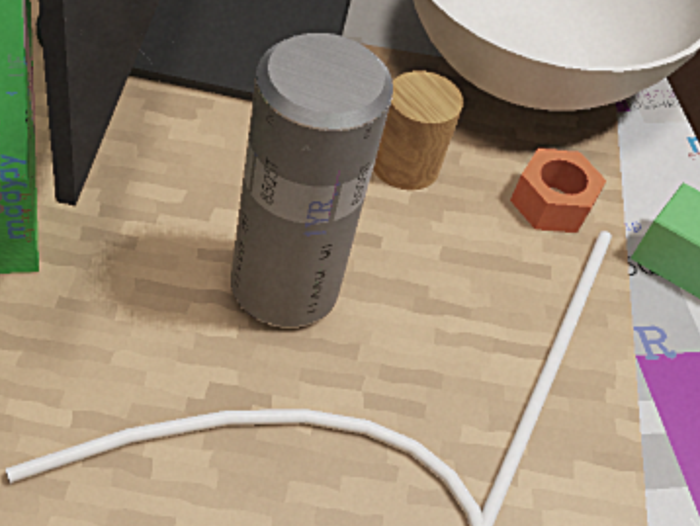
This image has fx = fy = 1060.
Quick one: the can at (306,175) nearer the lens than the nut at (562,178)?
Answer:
yes
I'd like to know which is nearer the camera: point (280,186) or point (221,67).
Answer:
point (280,186)
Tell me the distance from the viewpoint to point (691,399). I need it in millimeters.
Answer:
517
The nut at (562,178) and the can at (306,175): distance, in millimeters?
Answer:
209
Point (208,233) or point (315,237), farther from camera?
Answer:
point (208,233)
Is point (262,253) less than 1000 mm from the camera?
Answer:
yes
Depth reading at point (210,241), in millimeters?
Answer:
529
